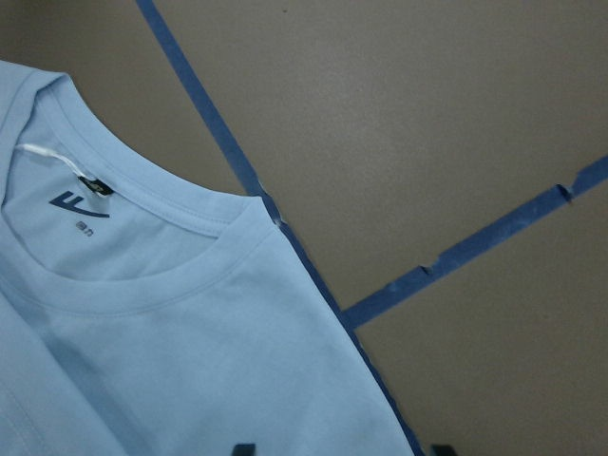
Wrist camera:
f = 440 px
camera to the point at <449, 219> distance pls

21.5 cm.

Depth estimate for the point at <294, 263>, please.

21.7 cm.

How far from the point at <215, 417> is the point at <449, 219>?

14.3 cm.

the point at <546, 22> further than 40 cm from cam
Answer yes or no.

No.

